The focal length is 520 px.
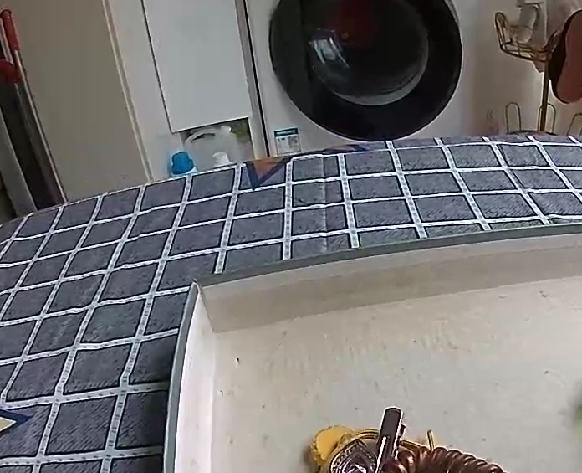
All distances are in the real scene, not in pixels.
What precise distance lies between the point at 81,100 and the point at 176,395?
101.1 cm

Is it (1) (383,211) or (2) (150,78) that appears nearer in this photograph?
(1) (383,211)

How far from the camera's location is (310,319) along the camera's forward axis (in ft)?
0.864

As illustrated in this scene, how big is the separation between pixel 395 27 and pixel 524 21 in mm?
342

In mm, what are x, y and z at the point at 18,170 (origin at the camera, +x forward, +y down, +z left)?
(1144, -200, 665)

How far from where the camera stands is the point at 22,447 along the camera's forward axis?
22.8cm

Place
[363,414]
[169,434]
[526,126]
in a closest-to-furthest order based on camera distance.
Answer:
1. [169,434]
2. [363,414]
3. [526,126]

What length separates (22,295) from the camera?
0.355 metres

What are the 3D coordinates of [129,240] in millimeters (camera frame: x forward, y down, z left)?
(386, -2, 124)

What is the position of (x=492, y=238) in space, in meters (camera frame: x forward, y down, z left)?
(0.253, -0.002, -0.103)

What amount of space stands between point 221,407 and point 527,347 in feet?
0.482

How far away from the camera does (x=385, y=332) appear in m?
0.246

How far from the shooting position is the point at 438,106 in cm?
118.1

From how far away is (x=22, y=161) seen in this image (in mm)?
1123

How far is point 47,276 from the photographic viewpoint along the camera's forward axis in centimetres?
36.9

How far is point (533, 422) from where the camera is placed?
0.185 metres

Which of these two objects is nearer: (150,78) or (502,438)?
(502,438)

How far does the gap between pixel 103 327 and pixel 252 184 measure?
17.3cm

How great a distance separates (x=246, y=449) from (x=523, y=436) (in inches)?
4.57

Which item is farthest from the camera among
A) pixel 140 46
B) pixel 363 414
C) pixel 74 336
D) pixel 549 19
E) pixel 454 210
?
pixel 140 46

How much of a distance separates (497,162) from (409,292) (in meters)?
0.194

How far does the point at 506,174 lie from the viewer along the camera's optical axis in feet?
1.256

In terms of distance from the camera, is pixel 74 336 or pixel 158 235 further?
pixel 158 235
